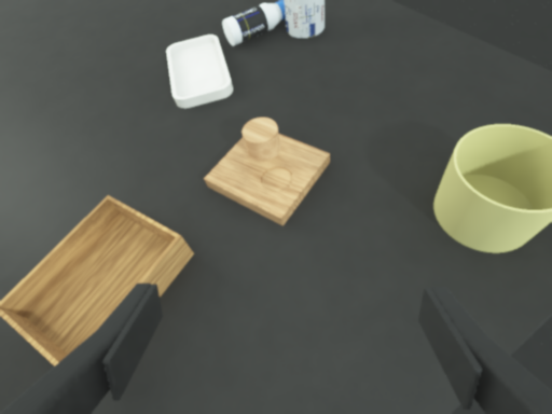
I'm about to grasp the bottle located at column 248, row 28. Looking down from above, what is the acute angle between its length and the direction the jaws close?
32°.

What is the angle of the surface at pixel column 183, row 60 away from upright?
90°.

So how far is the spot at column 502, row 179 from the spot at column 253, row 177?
0.278 meters.

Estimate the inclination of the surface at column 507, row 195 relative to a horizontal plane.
0°.

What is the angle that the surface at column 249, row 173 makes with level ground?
0°.

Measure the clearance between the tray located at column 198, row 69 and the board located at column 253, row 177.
0.098 meters.

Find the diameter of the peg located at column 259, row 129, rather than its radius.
0.042 meters.

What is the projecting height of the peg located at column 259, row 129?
0.033 meters.

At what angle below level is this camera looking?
55°.

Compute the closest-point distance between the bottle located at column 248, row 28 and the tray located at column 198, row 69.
0.019 meters.

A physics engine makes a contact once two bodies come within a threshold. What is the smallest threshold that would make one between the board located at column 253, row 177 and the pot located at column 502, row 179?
0.127 meters.

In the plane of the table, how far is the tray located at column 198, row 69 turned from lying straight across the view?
75°.

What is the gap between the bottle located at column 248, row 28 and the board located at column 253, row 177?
0.215 meters.

